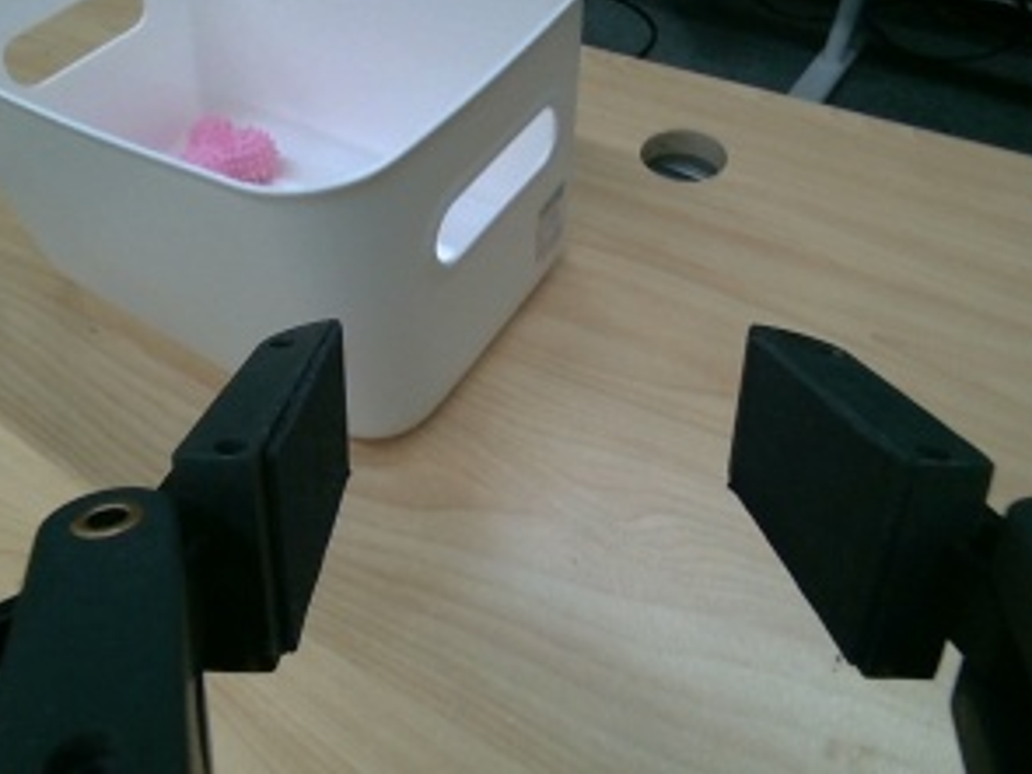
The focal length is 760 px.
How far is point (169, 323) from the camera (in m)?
0.35
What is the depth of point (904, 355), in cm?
34.8
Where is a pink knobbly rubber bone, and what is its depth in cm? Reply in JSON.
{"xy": [236, 152], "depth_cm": 42.4}
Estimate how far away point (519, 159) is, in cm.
38.1
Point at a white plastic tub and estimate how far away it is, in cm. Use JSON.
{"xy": [379, 43], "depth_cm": 39.4}
